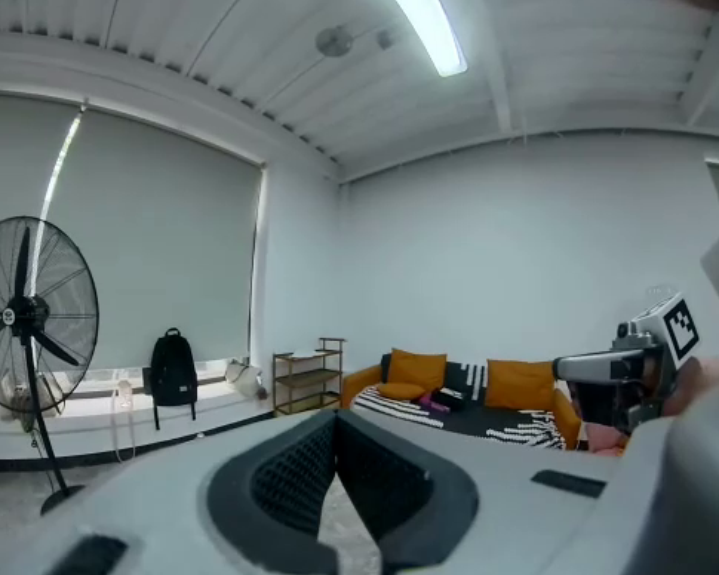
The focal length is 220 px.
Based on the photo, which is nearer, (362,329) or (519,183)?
(519,183)

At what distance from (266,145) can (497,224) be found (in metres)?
2.35

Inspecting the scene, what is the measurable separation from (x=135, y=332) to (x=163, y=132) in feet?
5.41

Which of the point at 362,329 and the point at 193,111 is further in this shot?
the point at 362,329

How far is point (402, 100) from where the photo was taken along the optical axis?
5.556ft

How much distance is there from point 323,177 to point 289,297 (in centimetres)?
159.8

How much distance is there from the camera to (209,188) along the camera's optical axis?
1.63 m

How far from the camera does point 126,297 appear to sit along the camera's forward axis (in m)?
1.08

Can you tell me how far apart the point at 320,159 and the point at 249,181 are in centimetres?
92.6

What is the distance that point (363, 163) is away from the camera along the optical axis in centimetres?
261.3

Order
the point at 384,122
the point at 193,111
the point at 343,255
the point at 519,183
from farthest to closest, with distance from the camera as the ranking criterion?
the point at 343,255
the point at 384,122
the point at 519,183
the point at 193,111

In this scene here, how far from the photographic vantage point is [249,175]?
1.98 m

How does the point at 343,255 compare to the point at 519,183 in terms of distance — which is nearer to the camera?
the point at 519,183

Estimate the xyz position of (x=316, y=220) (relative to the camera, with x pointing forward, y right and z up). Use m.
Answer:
(2.498, -0.485, 0.785)

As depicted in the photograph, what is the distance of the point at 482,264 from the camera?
77.22 inches

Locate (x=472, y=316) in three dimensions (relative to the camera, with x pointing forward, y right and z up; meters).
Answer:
(1.958, 1.033, -0.254)

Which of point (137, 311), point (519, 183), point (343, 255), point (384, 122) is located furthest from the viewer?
point (343, 255)

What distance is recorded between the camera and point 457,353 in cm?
197.7

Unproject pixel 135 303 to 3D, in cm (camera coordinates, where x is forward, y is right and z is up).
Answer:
(112.8, -157.4, -9.1)

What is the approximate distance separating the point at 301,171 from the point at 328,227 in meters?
0.73

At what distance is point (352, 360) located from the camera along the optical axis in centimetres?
254.8

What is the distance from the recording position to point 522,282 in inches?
69.21

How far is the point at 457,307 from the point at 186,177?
2.66 m
